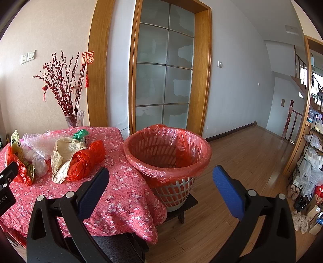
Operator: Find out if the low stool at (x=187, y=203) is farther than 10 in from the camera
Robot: yes
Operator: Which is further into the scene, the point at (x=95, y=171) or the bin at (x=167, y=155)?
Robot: It's the bin at (x=167, y=155).
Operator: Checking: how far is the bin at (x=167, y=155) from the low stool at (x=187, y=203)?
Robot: Estimated: 9.4 in.
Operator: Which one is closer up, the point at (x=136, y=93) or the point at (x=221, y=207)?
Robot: The point at (x=221, y=207) is nearer.
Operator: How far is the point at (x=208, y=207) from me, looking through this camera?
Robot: 33.9 in.
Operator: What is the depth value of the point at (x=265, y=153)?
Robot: Approximately 64.7 in.
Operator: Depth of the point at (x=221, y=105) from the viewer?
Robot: About 69.8 in.
